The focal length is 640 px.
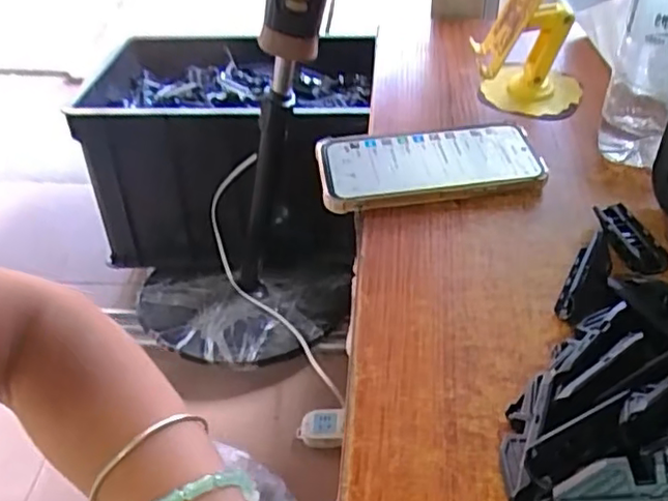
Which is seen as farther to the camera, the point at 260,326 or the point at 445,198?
the point at 260,326

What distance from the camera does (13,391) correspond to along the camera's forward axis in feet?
1.03

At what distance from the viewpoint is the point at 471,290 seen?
1.321 feet

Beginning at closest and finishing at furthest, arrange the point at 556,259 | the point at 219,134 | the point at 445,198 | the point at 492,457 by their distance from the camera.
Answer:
the point at 492,457 < the point at 556,259 < the point at 445,198 < the point at 219,134

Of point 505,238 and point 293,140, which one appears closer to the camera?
point 505,238

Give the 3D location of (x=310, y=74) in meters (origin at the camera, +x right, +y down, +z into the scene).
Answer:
(-0.044, -0.362, 1.330)

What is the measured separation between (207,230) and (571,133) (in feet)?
2.52

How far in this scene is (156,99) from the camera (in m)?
1.20

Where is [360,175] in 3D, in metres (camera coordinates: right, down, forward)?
(0.021, -0.056, 0.476)

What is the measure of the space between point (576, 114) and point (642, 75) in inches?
3.27

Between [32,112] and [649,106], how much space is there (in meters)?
1.61

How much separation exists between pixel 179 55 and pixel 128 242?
0.38 meters

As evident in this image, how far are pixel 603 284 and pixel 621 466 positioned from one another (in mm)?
146

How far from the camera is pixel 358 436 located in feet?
1.09

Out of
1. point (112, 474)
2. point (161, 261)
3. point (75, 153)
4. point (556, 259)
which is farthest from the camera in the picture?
point (75, 153)

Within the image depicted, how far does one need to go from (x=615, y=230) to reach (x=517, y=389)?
0.14 metres

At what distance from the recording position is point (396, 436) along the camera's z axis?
329 mm

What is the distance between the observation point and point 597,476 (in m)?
0.26

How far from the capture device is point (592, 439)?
0.915 feet

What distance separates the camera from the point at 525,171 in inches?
18.38

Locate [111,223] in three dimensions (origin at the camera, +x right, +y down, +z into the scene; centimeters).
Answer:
(-38.8, -4.9, 119.5)

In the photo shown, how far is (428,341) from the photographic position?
1.230 feet
